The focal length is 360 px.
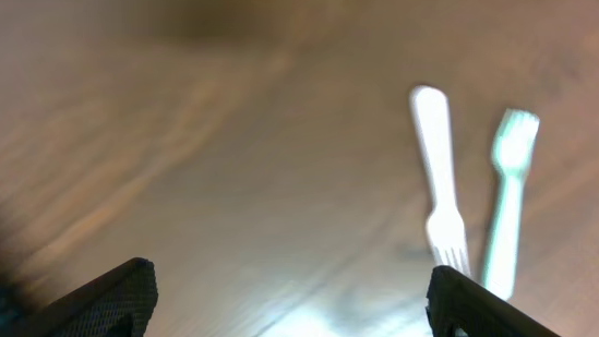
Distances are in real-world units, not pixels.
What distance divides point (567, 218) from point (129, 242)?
0.384 m

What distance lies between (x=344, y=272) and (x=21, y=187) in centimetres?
29.5

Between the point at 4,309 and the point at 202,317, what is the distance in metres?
0.176

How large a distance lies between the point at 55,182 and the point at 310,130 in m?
0.231

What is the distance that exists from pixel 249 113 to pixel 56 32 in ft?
0.618

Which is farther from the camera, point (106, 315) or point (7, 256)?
point (7, 256)

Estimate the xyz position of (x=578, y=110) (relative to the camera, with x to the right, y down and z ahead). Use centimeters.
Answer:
(24.4, -5.1, 31.2)

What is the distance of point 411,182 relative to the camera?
1.018 feet

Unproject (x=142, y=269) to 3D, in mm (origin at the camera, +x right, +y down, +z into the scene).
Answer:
(-42, 27, 93)

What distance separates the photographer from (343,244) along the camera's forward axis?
1.017 feet

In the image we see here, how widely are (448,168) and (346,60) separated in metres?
0.129

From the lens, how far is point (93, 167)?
30.6 cm

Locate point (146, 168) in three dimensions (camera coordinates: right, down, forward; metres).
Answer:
(-0.134, 0.000, 0.307)

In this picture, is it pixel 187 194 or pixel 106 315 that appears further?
pixel 187 194

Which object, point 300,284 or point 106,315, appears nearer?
point 106,315

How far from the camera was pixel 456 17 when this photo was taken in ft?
1.015

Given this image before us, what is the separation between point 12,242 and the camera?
306mm

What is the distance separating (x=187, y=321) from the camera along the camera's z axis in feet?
1.013

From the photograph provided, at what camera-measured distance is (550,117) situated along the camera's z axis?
312 millimetres

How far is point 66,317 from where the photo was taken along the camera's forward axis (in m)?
0.064

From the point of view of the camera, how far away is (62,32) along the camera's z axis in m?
0.304
